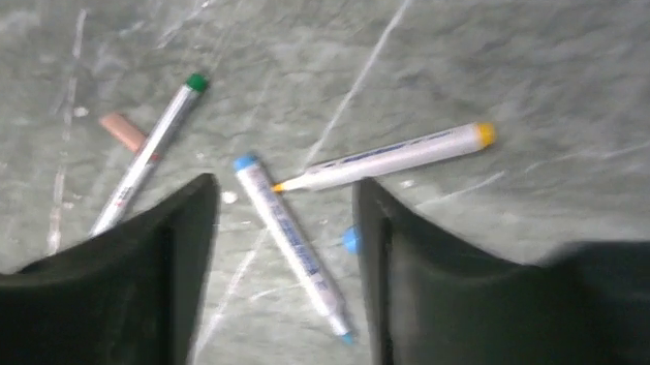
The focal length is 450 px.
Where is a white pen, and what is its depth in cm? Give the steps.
Pixel: (326, 299)
Edges: (242, 157), (351, 341)
Size in the image = √((351 - 242)² + (341 - 157)²) = 214 px
Actual size ≈ 11.2 cm
Distance = focal length · actual size / size in the image = 450 · 11.2 / 214 = 23.6 cm
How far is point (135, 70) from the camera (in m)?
0.268
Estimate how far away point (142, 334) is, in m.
0.087
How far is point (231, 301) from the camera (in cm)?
25.3
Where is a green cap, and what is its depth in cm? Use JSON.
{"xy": [198, 82], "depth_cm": 24.9}
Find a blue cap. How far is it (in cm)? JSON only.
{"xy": [244, 161], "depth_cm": 24.1}
